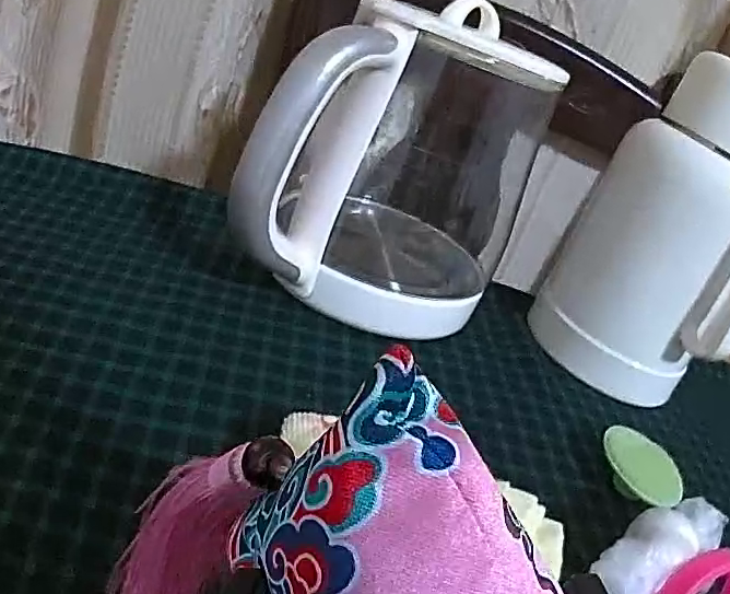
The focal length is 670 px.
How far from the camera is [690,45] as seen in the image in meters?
0.61

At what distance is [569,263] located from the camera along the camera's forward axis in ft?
1.49

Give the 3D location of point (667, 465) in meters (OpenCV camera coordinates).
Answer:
(0.173, 0.093, 0.351)

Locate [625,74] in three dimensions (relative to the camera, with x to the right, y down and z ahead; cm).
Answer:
(25.6, -23.3, 62.3)

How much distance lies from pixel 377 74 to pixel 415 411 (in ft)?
0.92

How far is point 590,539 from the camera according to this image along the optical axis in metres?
0.30

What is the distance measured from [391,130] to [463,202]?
0.208ft

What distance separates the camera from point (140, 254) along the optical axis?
388 millimetres

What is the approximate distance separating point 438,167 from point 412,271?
61 mm

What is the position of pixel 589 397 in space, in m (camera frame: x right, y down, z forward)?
(0.148, 0.064, 0.424)

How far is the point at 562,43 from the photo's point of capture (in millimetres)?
608

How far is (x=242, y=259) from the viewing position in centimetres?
42.0

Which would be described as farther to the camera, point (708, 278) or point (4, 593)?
point (708, 278)

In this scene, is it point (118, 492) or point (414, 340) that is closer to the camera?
point (118, 492)

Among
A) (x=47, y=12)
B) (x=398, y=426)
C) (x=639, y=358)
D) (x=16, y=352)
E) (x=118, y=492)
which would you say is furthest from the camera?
(x=47, y=12)

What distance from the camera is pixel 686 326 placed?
41.0 centimetres

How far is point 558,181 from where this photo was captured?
683mm

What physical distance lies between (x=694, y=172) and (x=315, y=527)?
0.38 metres

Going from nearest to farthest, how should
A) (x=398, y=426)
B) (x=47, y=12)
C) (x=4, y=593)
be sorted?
(x=398, y=426) < (x=4, y=593) < (x=47, y=12)

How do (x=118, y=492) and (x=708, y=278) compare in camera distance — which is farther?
(x=708, y=278)

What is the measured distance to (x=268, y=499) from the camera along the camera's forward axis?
107mm

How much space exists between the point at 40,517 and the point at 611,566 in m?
0.23

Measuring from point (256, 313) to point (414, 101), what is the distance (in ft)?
0.47
